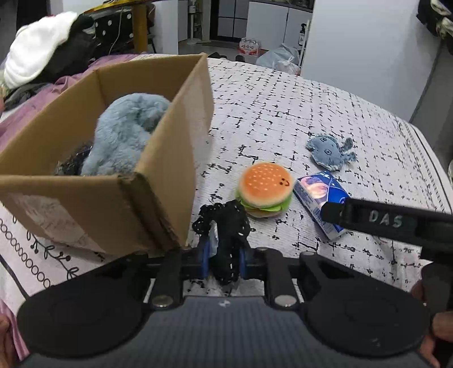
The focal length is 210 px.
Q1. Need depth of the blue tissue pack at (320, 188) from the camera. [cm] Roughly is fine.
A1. I'd say 20 cm.

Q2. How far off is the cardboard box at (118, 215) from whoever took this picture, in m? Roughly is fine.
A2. 0.09 m from the camera.

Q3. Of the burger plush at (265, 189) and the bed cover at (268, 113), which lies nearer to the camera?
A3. Going with the burger plush.

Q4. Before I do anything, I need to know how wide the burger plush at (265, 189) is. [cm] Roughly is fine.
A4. Somewhere near 5 cm.

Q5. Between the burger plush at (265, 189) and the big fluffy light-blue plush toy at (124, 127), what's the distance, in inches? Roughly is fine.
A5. Straight line: 5 in.

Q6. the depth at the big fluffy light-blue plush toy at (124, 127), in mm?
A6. Estimated at 139 mm.

